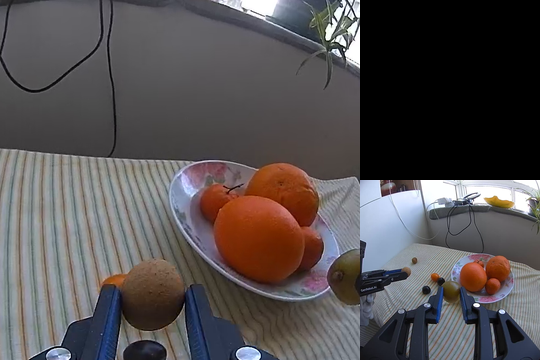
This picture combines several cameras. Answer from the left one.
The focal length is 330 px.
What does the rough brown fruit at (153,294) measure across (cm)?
2.4 centimeters
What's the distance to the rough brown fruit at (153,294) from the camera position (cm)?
11.6 centimeters
